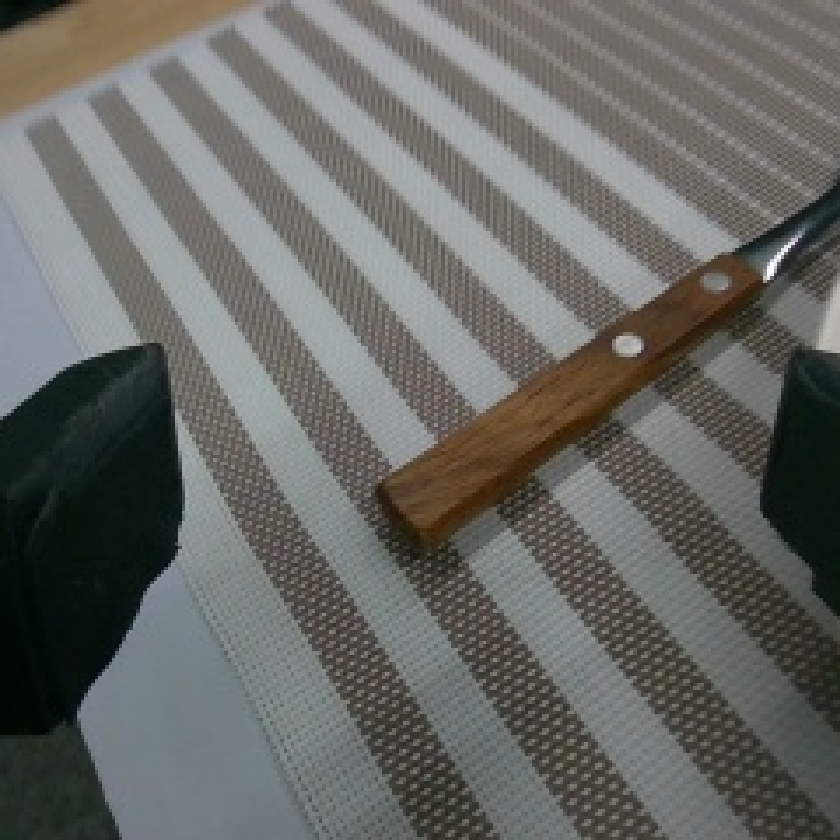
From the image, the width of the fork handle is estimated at 15 millimeters.
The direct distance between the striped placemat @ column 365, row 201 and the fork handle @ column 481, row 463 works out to 97 millimeters.
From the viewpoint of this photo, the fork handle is 148 millimeters away.
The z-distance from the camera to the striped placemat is 210 millimeters.
